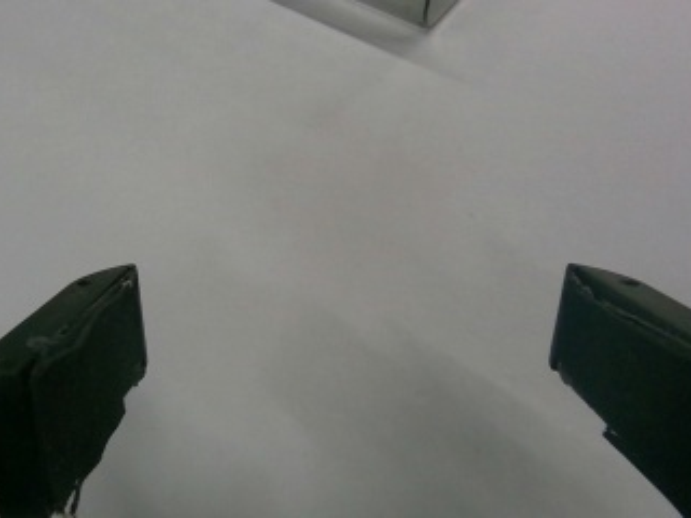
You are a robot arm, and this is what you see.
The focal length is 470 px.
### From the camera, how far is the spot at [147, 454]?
12.2 centimeters

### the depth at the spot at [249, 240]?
15.2 centimeters

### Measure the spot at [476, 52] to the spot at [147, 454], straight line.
18.8 centimeters

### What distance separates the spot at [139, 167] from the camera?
16.3 centimeters

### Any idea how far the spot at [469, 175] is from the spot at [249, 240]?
7.9 centimeters

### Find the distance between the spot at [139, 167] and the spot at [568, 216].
14.9 centimeters

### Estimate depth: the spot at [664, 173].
17.0 centimeters

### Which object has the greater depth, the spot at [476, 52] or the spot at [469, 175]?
The spot at [476, 52]

